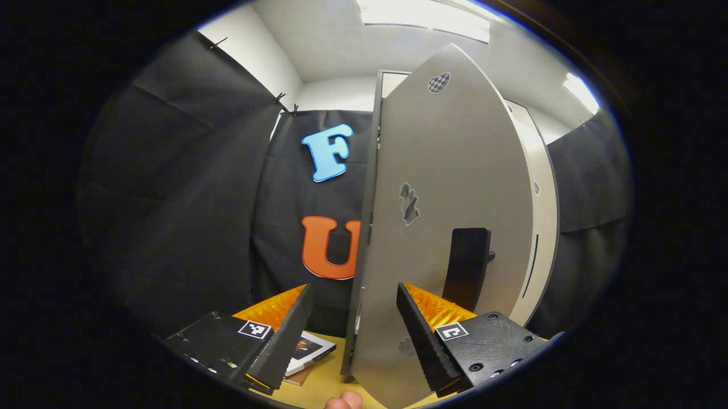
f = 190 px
Q: am i right that the spot at pixel (376,216) is further from camera than the spot at pixel (212,259)
A: No
Q: Is the spot at pixel (373,252) nearer to the camera than the spot at pixel (251,283), or the other way round? Reply in plain English.
A: The spot at pixel (251,283) and the spot at pixel (373,252) differ in depth, and the closer of them is the spot at pixel (373,252).
Q: Find how much deeper the spot at pixel (226,242) is than the spot at pixel (377,245) in this image. [m] Reply in plain English.
A: Along the depth axis, the spot at pixel (226,242) lies beyond the spot at pixel (377,245) by 0.249m.
Q: The spot at pixel (333,207) is how far from the camera? [m] Reply in plain English.
A: The spot at pixel (333,207) has a depth from the camera of 0.817m.
Q: If you stretched a string from the spot at pixel (373,252) straight to the spot at pixel (376,216), how long would it be? [m] Reply in plain English.
A: The actual distance between the spot at pixel (373,252) and the spot at pixel (376,216) is close to 0.067m.
Q: How distant is the spot at pixel (333,207) from the spot at pixel (212,259)? [m] Reply in plain English.
A: The distance of the spot at pixel (212,259) from the spot at pixel (333,207) is about 0.580m.
Q: Can you estimate how far the spot at pixel (226,242) is from the spot at pixel (251,283)? [m] Reply in plain English.
A: The real-world distance between the spot at pixel (251,283) and the spot at pixel (226,242) is approximately 0.259m.
